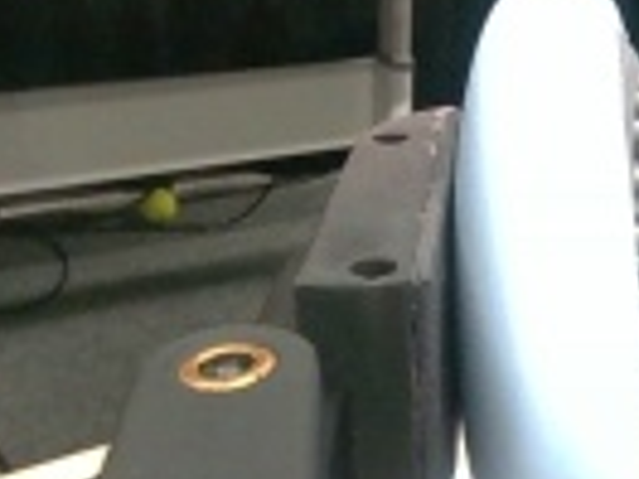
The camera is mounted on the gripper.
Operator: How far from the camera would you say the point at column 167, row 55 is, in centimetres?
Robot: About 182.6 centimetres
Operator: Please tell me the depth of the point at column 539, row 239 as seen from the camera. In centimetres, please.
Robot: About 8.9 centimetres
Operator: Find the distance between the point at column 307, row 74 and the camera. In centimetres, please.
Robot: About 178.3 centimetres
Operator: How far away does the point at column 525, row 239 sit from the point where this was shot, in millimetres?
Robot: About 90 millimetres
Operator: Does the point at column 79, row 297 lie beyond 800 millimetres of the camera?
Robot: Yes
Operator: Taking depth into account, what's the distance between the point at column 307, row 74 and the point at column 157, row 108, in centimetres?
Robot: About 24.3 centimetres
